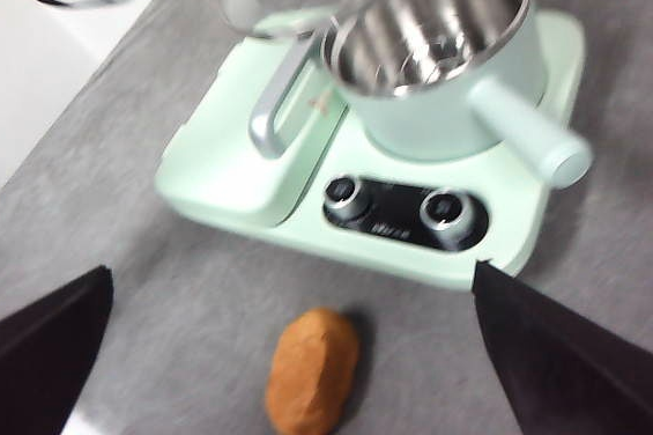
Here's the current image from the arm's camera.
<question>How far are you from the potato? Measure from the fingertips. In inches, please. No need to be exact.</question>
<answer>around 11 inches</answer>
